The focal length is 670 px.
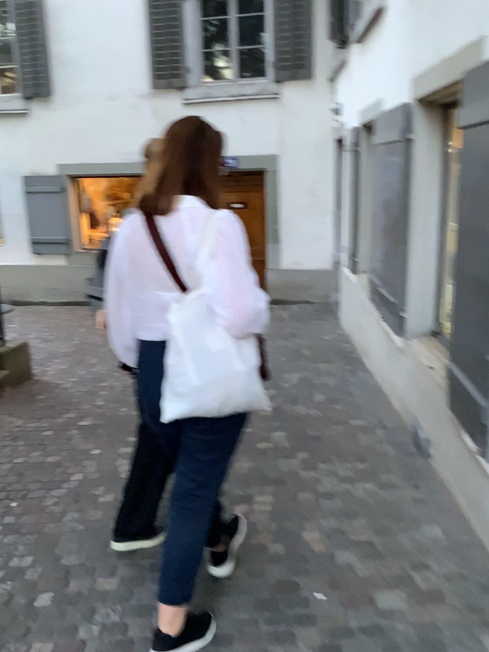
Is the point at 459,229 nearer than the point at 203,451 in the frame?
No

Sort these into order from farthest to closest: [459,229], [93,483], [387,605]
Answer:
1. [93,483]
2. [459,229]
3. [387,605]

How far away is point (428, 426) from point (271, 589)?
1.56m

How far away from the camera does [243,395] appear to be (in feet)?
5.96

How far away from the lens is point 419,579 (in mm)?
2477

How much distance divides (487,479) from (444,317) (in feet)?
5.27

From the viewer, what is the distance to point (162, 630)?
2106 mm

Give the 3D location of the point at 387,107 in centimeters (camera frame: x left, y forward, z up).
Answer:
(-97, 453, 148)

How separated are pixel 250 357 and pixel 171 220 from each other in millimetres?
448

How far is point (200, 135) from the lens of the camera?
193 centimetres

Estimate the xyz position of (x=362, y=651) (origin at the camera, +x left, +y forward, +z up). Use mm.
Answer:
(-373, 2098, -1028)

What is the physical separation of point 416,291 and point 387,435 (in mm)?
920

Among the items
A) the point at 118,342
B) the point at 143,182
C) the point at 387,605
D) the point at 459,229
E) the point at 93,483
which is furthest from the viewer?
the point at 93,483

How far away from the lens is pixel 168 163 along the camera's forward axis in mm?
1892

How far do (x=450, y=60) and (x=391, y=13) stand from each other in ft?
5.32

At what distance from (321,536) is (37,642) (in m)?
1.22

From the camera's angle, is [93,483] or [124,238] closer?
[124,238]

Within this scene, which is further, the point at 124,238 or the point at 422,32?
the point at 422,32

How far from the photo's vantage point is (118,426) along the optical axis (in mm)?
4580

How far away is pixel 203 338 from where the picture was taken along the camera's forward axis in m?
1.79

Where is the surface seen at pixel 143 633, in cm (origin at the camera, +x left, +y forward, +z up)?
(35, 230, -107)

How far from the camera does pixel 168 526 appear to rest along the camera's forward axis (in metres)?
2.10

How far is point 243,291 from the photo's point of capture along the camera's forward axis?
6.01 feet
